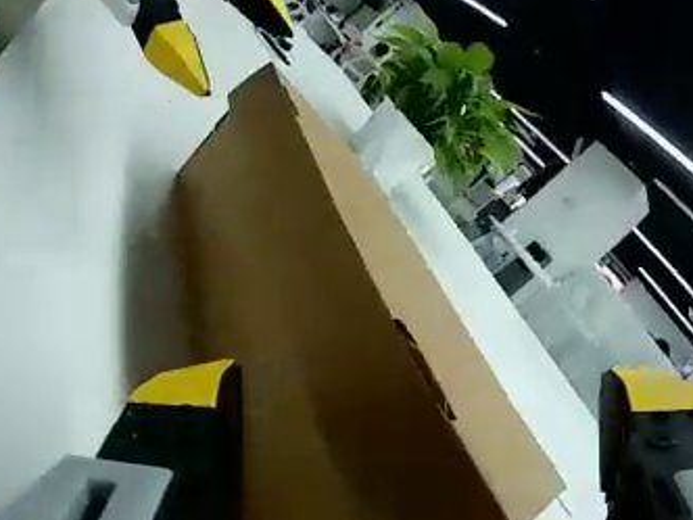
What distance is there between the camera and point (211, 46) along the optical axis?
57.1 centimetres

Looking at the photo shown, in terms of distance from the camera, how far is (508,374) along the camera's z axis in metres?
0.637

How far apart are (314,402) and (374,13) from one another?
530.2 centimetres

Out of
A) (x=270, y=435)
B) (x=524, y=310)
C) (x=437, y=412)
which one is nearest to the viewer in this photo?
(x=437, y=412)

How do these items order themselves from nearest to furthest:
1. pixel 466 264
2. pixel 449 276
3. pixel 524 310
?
pixel 449 276 < pixel 466 264 < pixel 524 310

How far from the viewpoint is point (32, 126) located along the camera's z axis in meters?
0.203

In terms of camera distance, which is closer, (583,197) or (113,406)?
(113,406)

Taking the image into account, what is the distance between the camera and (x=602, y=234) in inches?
203.33

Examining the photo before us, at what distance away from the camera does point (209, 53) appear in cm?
54.5

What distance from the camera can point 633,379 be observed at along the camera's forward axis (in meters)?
0.090

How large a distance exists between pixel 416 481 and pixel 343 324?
61mm

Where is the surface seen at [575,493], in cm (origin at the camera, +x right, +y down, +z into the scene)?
(28.2, 33.0, 46.9)

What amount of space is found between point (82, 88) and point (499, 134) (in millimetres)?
714

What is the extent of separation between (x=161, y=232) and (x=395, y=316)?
175mm

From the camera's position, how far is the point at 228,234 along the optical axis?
9.06 inches

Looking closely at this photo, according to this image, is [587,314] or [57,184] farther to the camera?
[587,314]

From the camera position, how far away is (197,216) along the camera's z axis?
0.264 m

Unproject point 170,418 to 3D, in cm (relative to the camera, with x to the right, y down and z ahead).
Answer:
(-4.0, 3.7, 8.9)

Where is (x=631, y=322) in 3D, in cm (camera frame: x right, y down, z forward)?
(76.5, 20.7, 102.0)

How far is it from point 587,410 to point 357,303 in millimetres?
1022

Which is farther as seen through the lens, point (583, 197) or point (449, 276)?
point (583, 197)

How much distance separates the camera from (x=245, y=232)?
0.219 meters

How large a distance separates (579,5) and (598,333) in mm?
3305
